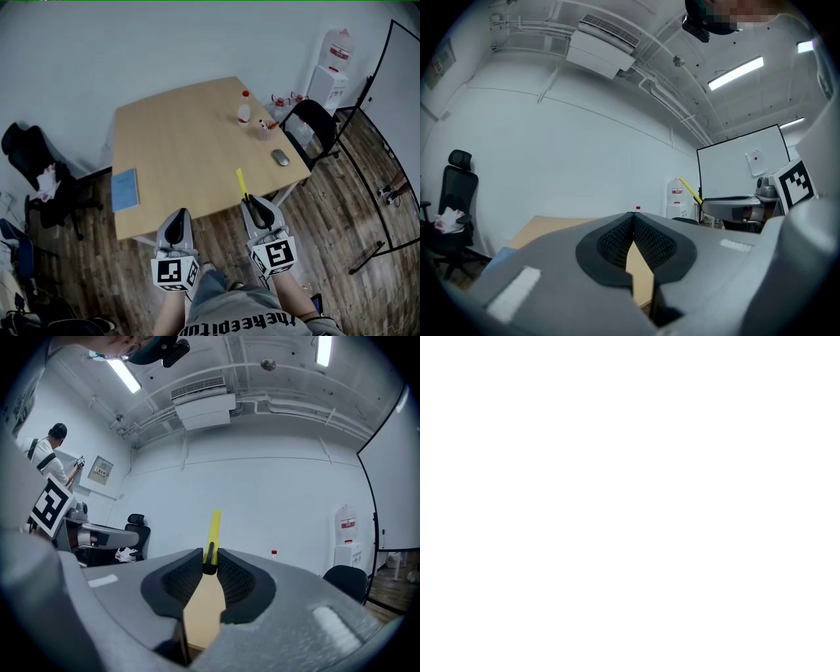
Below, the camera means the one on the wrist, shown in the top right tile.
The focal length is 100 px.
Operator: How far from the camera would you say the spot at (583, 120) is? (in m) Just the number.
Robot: 1.10
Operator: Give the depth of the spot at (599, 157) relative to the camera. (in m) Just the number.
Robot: 1.16
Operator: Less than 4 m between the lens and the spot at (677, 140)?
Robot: Yes
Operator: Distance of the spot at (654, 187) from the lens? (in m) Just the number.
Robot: 1.60
